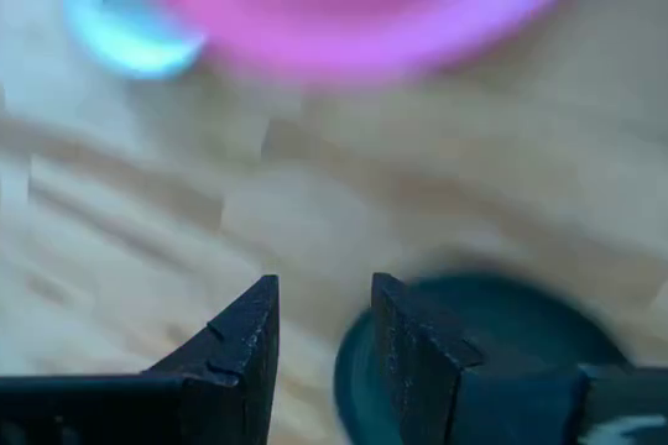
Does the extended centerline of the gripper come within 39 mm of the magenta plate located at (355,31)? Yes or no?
No
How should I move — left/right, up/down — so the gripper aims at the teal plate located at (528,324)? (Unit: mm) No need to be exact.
Right by 155 mm / down by 106 mm
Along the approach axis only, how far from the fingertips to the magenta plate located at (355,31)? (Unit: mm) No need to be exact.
220 mm
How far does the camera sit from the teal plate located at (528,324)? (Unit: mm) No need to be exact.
275 mm
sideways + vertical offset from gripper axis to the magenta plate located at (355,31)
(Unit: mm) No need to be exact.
Right by 37 mm / up by 84 mm
